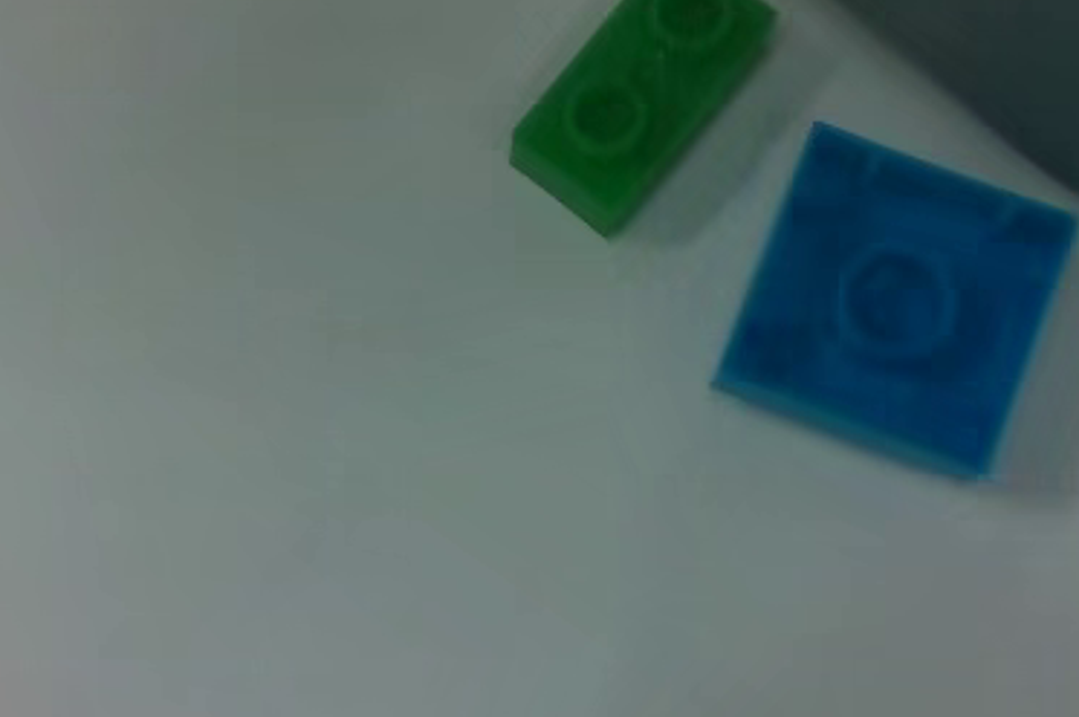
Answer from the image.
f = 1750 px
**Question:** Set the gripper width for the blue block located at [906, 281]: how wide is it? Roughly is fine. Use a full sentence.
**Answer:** A gripper closing on the blue block located at [906, 281] needs an opening of about 0.03 metres.

